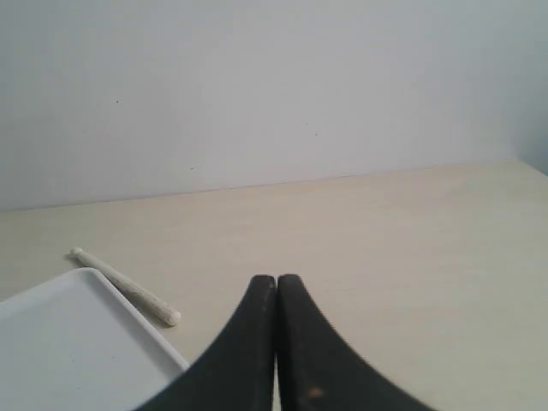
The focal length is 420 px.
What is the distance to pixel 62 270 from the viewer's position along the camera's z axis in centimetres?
53.7

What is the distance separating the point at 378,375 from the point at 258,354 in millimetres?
21

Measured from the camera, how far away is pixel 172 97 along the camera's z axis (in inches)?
24.63

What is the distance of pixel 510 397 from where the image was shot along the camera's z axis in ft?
1.058

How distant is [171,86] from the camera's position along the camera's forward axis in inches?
24.33

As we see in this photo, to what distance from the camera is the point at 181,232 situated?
1.950 feet

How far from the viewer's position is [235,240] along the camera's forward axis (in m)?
0.562

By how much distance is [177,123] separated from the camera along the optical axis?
646 millimetres

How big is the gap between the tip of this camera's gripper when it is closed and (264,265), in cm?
39.1

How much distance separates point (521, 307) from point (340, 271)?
0.178 meters

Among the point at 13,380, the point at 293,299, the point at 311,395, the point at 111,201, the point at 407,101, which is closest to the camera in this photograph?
the point at 311,395

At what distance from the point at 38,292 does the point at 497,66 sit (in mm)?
676

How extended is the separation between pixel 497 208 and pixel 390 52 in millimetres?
261

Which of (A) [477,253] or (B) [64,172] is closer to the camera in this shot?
(A) [477,253]

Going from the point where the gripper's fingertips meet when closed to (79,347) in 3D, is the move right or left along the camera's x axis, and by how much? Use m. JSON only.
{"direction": "left", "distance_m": 0.189}

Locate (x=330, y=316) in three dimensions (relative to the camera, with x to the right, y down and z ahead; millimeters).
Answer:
(57, 125, 418)

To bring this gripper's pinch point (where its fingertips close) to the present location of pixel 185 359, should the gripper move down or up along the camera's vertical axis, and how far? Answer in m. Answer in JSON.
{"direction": "down", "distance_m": 0.121}

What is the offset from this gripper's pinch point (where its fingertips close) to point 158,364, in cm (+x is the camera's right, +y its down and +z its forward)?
(-10.4, 12.4, 26.3)

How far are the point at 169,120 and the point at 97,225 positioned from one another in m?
0.191

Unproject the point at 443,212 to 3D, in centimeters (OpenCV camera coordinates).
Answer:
(23.3, 3.2, 58.1)

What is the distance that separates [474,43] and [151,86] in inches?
18.27

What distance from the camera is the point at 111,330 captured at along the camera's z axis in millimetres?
429

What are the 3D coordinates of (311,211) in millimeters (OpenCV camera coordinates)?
(56, 33, 614)

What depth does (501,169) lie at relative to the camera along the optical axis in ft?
2.251

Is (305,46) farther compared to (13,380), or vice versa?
(305,46)

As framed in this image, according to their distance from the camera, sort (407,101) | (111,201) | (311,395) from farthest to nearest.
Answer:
(111,201) → (407,101) → (311,395)

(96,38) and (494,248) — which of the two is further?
(96,38)
